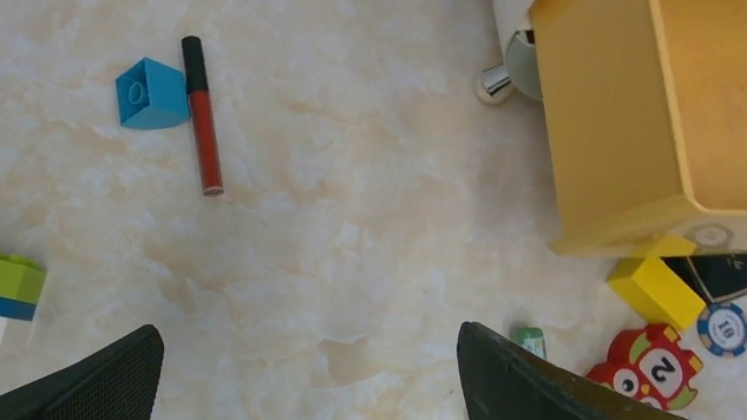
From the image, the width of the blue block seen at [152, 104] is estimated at 42 mm.
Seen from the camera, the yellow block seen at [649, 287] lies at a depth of 326 mm.
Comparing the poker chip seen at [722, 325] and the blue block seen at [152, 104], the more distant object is the poker chip.
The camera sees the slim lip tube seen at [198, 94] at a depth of 320 mm.
